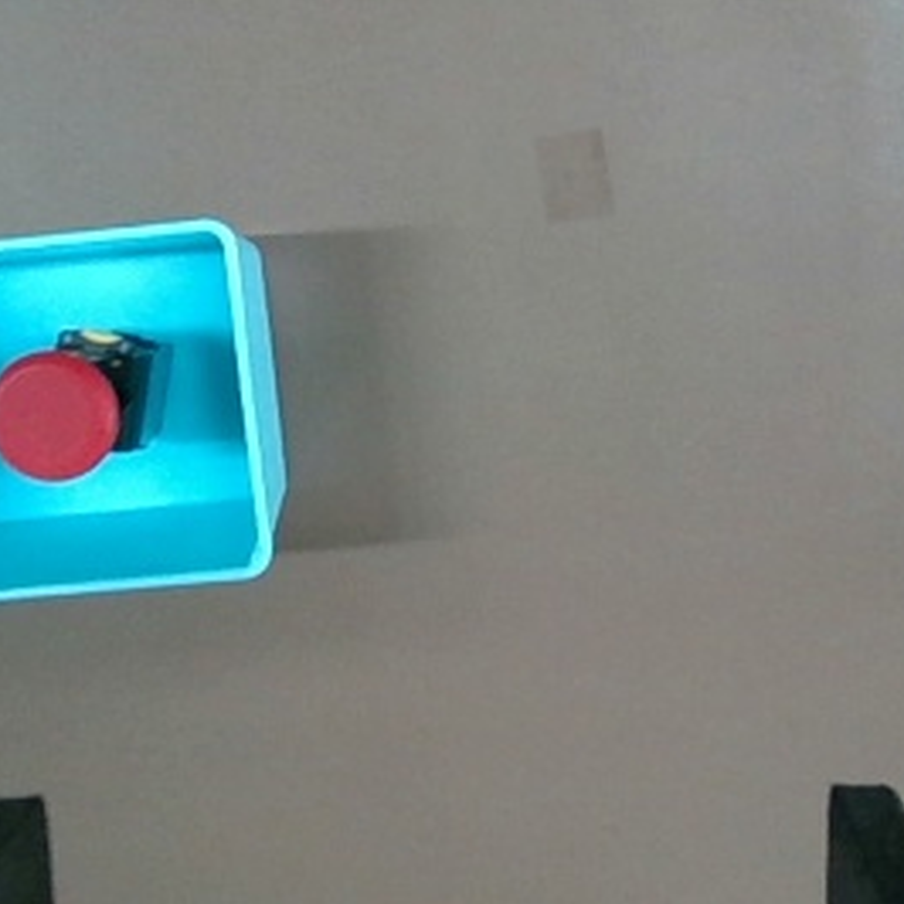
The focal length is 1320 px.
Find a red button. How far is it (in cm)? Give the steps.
Location: (56, 409)
Endpoints: (7, 369), (101, 463)
Size in the image = sqrt((101 - 7)^2 + (463 - 369)^2) = 133 px
Physical size ≈ 3.8 cm
Depth = focal length * physical size / size in the image = 1320 * 3.8 / 133 = 37.7 cm
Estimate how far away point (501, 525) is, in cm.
46.5
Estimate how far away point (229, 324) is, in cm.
45.5
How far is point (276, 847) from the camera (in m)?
0.476
